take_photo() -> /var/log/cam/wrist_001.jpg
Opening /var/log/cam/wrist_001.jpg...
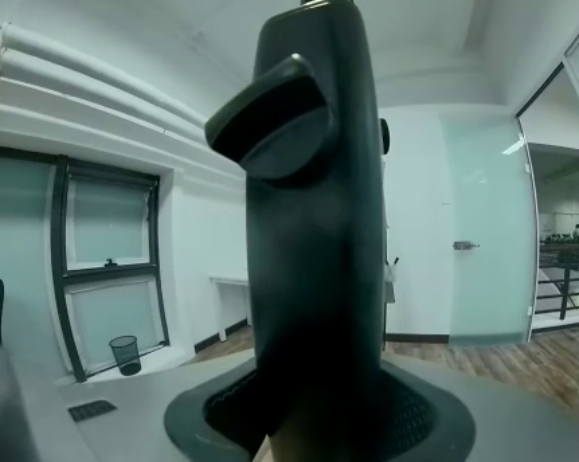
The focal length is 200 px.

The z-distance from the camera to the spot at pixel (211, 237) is two hundred eighteen centimetres.
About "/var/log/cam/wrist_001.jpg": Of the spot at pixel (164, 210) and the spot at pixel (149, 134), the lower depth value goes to the spot at pixel (149, 134).
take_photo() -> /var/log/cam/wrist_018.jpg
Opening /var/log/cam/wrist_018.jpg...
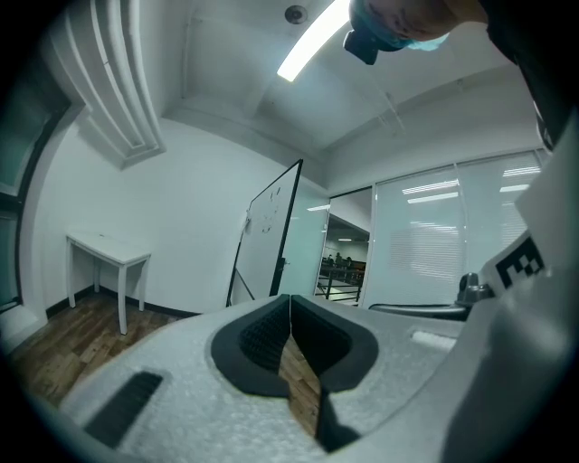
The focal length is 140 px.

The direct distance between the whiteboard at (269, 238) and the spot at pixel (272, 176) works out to one hundred forty-eight centimetres.
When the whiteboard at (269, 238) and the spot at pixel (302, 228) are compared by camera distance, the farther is the spot at pixel (302, 228).
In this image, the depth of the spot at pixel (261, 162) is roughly one hundred ninety-three centimetres.
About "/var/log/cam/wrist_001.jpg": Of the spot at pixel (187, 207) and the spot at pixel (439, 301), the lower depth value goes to the spot at pixel (439, 301).
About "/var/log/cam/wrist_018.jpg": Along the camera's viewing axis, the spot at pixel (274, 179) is two hundred two centimetres out.
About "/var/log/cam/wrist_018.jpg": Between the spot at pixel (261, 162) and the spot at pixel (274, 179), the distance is thirty-four centimetres.
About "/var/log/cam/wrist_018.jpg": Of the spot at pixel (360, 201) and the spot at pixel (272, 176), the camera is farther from the spot at pixel (360, 201).
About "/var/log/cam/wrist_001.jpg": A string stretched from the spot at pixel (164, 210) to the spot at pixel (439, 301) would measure two hundred seventy-four centimetres.
